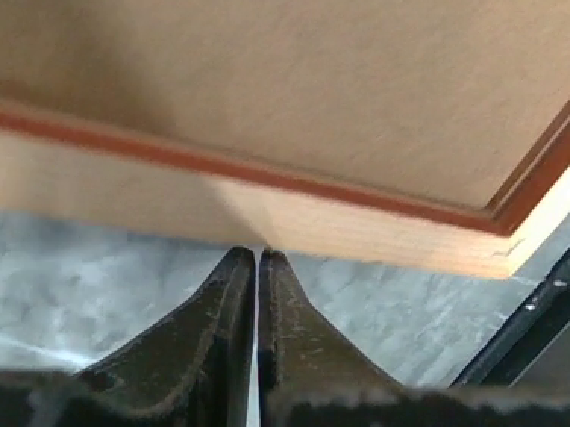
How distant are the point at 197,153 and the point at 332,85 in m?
0.03

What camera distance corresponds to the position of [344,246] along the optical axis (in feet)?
0.53

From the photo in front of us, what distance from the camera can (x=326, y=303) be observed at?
0.609 feet

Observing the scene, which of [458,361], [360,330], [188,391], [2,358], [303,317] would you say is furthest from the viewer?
[458,361]

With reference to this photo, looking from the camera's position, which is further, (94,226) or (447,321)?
(447,321)

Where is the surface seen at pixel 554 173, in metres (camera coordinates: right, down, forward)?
(0.071, -0.011, 0.173)

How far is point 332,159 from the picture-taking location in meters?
0.15

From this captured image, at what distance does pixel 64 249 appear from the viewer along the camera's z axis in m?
0.14

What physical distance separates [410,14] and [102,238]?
0.08m

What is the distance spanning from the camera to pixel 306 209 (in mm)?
146

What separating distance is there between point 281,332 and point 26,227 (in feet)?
0.21

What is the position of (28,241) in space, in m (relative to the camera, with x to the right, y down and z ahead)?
(-0.052, 0.006, 0.131)

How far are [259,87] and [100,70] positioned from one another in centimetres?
3.0

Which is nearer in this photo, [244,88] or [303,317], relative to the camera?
[303,317]

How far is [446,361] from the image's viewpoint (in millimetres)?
238

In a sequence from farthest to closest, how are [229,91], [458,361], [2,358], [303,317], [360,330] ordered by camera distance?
[458,361] > [360,330] > [2,358] > [229,91] > [303,317]

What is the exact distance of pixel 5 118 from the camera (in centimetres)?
10.8

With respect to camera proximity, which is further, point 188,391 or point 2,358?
point 2,358

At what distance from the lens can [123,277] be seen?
5.85 inches

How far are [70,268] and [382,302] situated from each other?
0.09 meters

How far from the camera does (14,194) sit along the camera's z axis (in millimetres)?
116

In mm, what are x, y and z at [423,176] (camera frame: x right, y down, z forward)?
(34, -9, 162)
